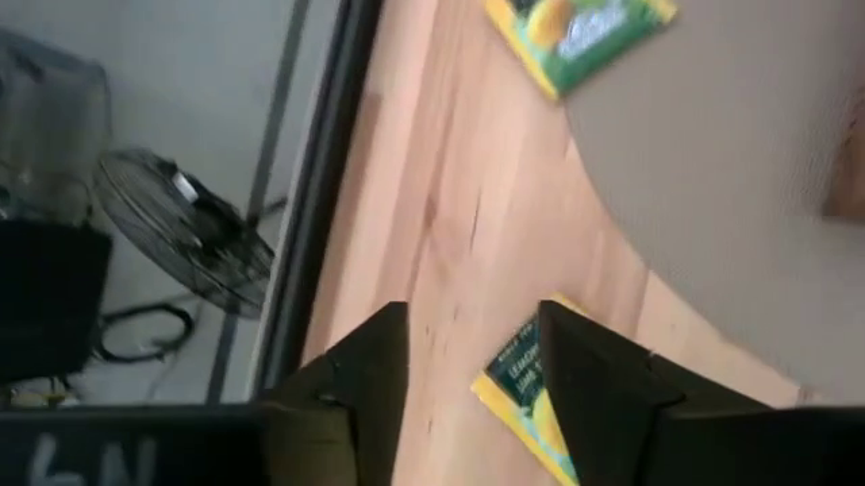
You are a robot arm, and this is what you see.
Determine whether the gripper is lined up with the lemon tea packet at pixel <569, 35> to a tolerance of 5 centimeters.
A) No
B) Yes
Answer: A
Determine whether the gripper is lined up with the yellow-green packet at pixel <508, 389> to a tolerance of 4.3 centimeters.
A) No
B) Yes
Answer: A
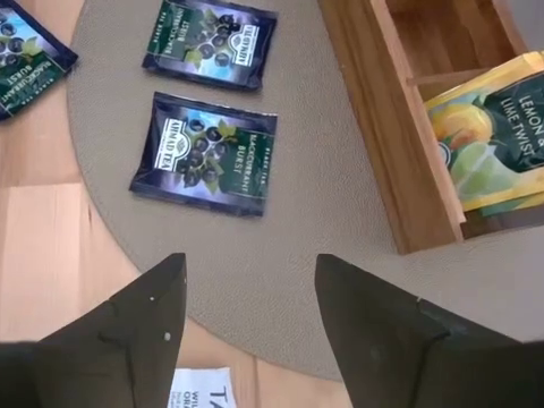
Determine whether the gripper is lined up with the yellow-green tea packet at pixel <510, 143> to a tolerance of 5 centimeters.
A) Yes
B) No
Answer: B
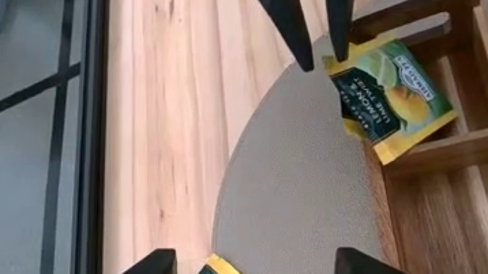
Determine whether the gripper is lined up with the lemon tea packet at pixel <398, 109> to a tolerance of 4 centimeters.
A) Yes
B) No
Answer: B
